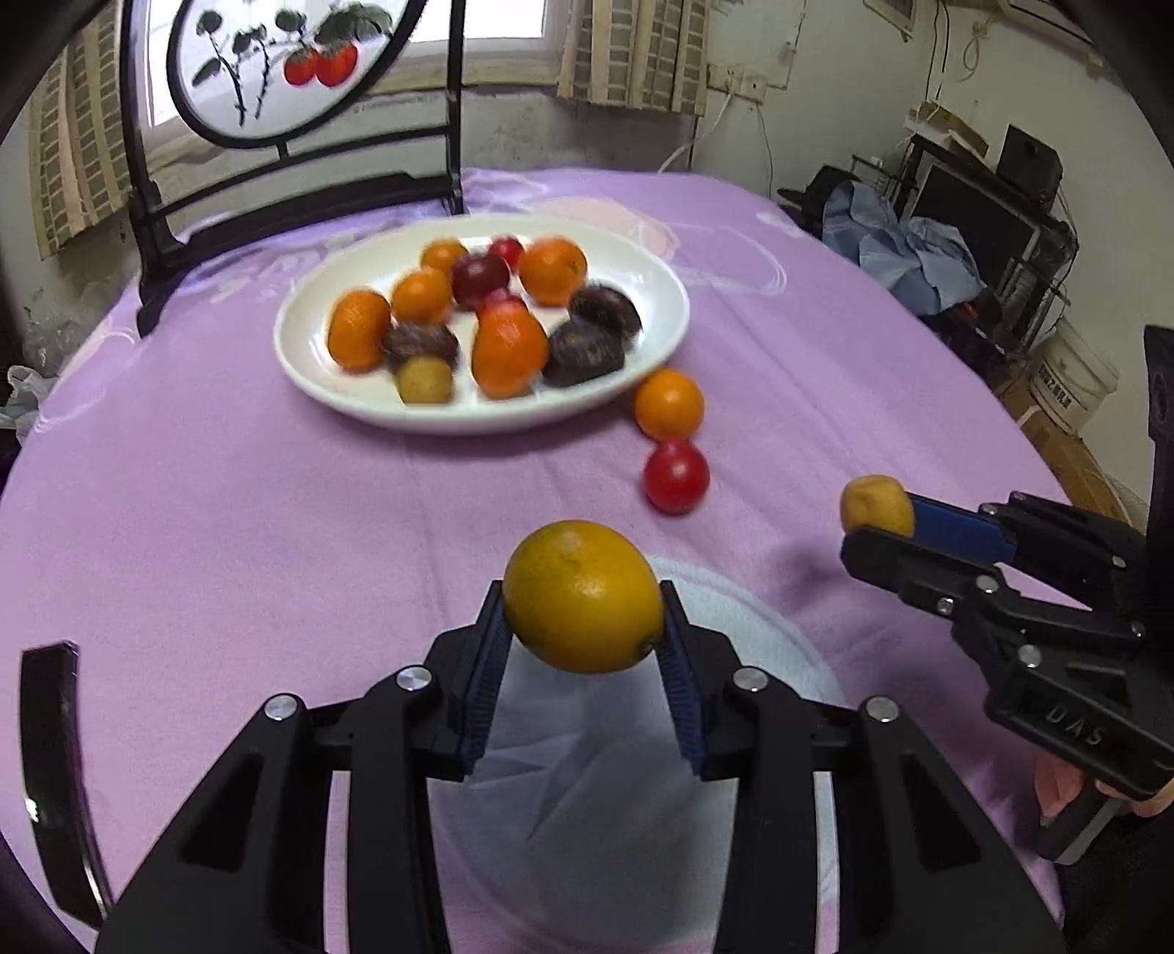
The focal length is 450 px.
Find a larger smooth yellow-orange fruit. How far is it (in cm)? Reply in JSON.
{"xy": [580, 591], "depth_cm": 9.6}
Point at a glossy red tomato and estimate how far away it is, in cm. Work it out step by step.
Position in the image: (674, 472)
Endpoints: (654, 506), (696, 449)
Apparent size = √((696 - 654)² + (506 - 449)²) = 71 px
Actual size ≈ 3.0 cm
Depth = focal length · actual size / apparent size = 450 · 3.0 / 71 = 19.0 cm
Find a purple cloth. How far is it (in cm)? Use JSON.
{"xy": [226, 541], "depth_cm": 16.1}
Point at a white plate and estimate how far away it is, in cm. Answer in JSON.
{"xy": [373, 263], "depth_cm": 28.8}
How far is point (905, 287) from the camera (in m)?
0.747
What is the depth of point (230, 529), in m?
0.165
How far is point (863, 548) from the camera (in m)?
0.118
